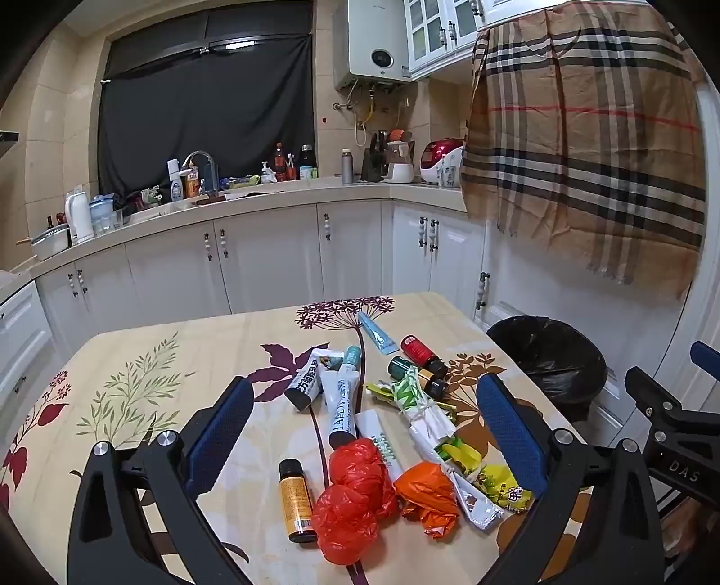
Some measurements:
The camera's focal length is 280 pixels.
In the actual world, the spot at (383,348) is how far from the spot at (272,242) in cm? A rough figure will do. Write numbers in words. Eighty-nine centimetres.
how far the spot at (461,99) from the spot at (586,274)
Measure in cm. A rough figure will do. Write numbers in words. One hundred thirty-six centimetres.
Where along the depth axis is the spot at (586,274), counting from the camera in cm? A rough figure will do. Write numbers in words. Forty-five centimetres.
